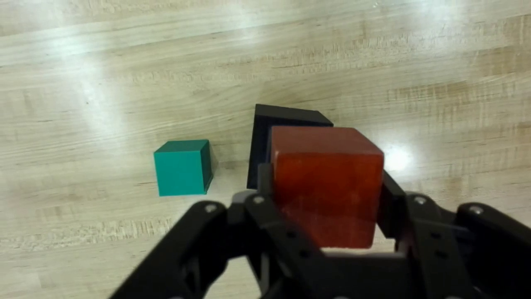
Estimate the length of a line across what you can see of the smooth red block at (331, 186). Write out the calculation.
Real span: about 5.0 cm
Edge pixels: (273, 184), (380, 189)
Span in pixels = sqrt((380 - 273)^2 + (189 - 184)^2) = 107 px
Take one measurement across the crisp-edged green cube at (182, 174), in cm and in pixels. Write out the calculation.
Real span: about 5.7 cm
Edge pixels: (181, 140), (184, 195)
Span in pixels = sqrt((184 - 181)^2 + (195 - 140)^2) = 55 px
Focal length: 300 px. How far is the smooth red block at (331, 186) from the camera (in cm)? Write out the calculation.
Distance from the camera = focal length * real span / span in pixels = 300 * 5.0 / 107 = 14.0 cm
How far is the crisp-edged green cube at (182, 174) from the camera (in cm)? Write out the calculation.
Distance from the camera = focal length * real span / span in pixels = 300 * 5.7 / 55 = 31.1 cm
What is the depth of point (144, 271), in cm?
8.4
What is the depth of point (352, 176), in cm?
14.0
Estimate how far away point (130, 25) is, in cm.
29.5
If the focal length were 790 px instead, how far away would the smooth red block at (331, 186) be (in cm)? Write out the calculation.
Distance from the camera = focal length * real span / span in pixels = 790 * 5.0 / 107 = 36.9 cm
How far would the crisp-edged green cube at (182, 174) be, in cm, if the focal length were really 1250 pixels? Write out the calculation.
Distance from the camera = focal length * real span / span in pixels = 1250 * 5.7 / 55 = 129.5 cm
